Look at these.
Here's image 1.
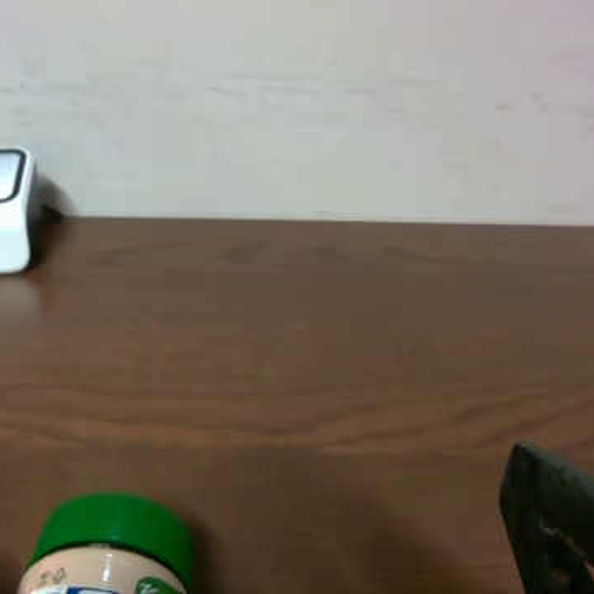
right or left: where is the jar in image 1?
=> Left
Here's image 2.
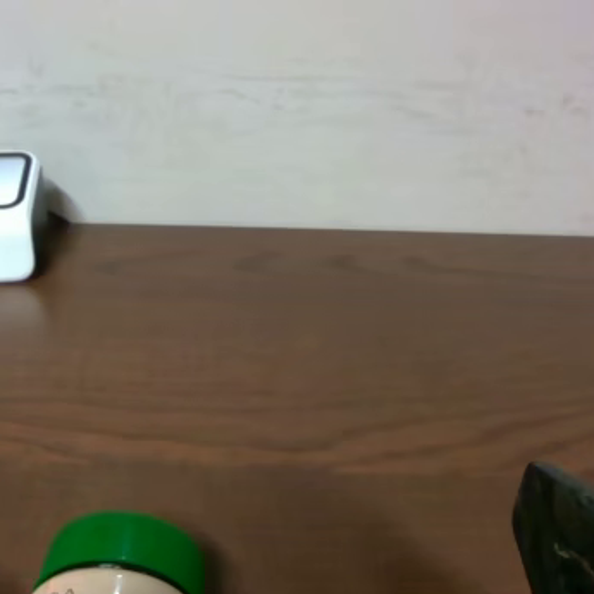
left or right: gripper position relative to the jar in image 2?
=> Right
